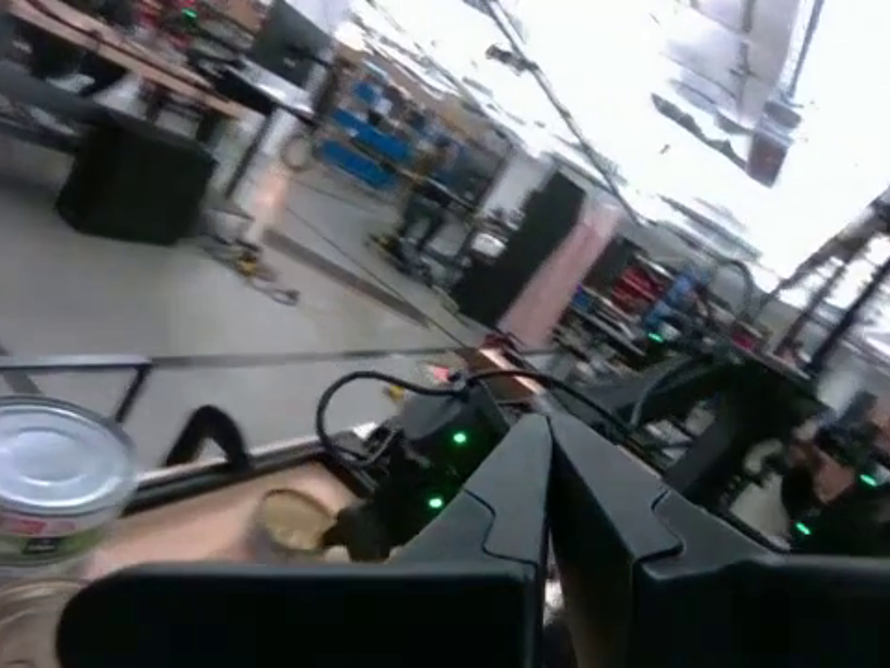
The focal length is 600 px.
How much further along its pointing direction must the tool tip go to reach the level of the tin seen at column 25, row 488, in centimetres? roughly 13.4 cm
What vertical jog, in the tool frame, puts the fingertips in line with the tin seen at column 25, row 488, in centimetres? down: 10.1 cm
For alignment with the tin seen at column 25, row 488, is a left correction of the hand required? yes
